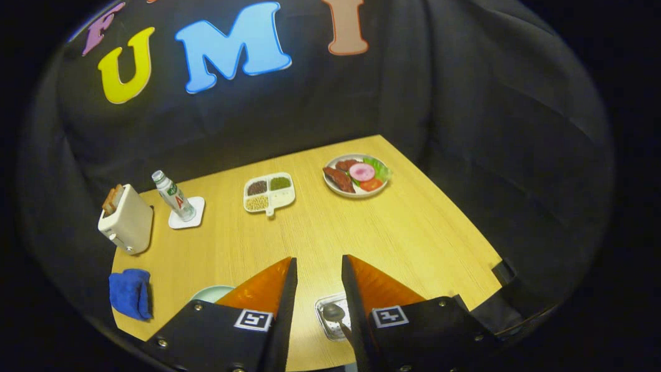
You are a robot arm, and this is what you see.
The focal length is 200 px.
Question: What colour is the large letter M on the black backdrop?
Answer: Light blue

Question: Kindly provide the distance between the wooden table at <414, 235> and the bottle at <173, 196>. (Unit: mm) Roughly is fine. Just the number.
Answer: 616

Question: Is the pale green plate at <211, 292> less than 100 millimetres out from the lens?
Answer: Nope.

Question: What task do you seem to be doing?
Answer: You seem to be handling a spoon-like utensil at a small clear container on a table set with food, though the exact goal isn't clear.

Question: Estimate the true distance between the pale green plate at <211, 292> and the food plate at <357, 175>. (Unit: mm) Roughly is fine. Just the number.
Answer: 541

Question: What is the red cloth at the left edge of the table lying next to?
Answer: The cloth at the left edge of the table is blue, not red, and it lies near the white toaster.

